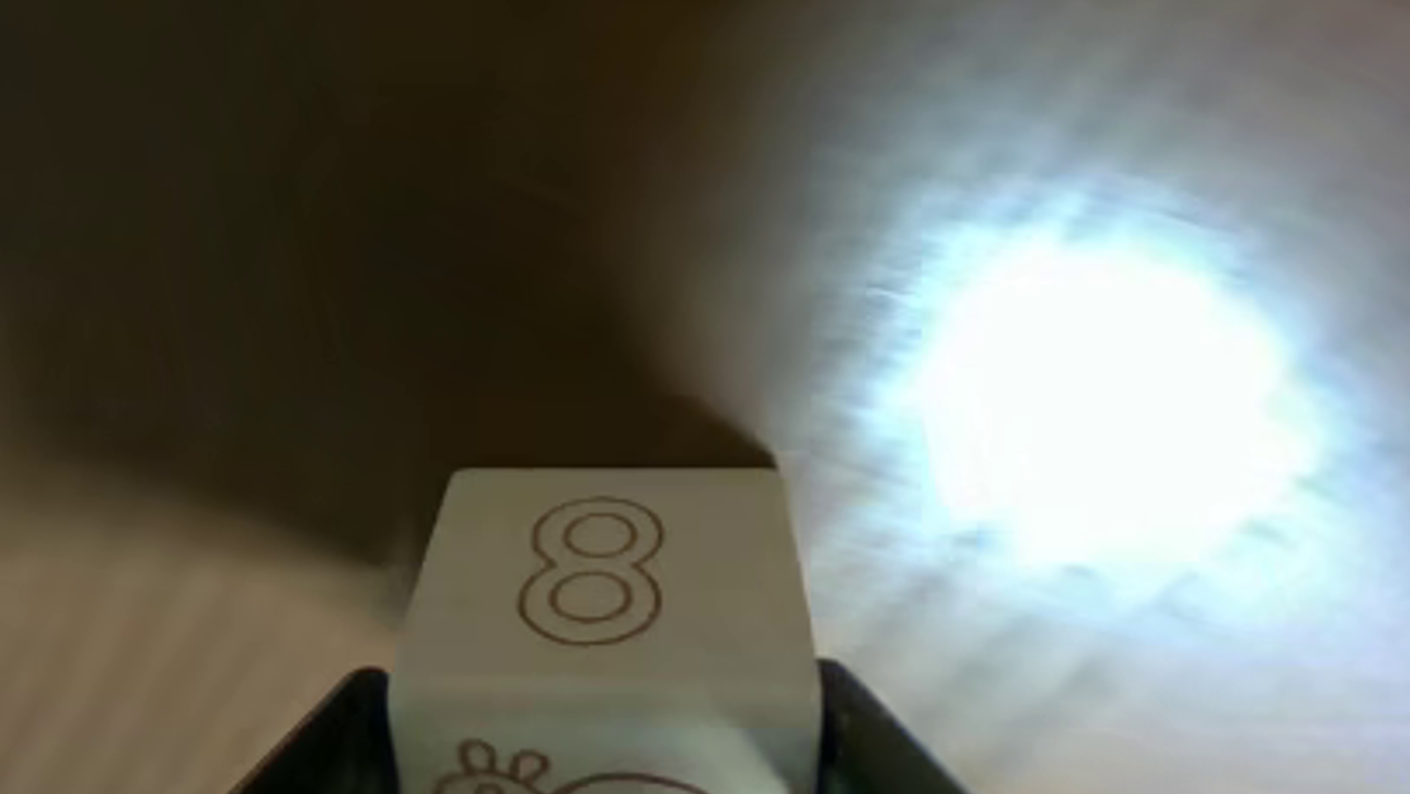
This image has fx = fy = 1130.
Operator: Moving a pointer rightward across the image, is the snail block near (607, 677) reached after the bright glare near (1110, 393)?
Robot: no
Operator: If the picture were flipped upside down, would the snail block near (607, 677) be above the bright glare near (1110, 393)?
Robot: yes
